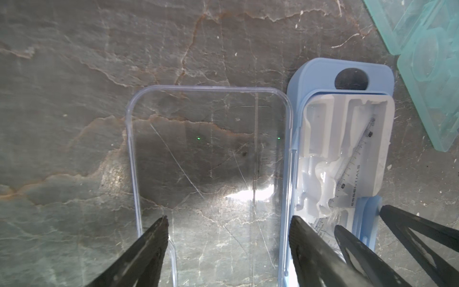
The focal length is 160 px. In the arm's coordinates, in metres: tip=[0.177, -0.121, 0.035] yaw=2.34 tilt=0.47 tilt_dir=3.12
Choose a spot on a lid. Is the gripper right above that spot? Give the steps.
Lid: pixel (209, 136)
Spot straight below the gripper: (217, 206)
Offset right in the image ≈ -0.004 m
Offset up in the image ≈ 0.049 m
Image right, in the arm's axes = (cos(yaw), sin(yaw)) = (cos(2.34), sin(2.34)) = (-0.696, 0.718)
Image up, in the arm's axes = (-sin(yaw), cos(yaw)) = (-0.718, -0.696)
Move = offset right × image right + offset up × image up = -0.004 × (-0.696, 0.718) + 0.049 × (-0.718, -0.696) = (-0.032, -0.037) m
Target = tip + move = (0.177, -0.121) + (-0.032, -0.037) = (0.145, -0.158) m
Distance to move = √((-0.032)² + (-0.037)²) = 0.049 m
Lined up (within 0.02 m)? 0.049 ≥ 0.02, so no
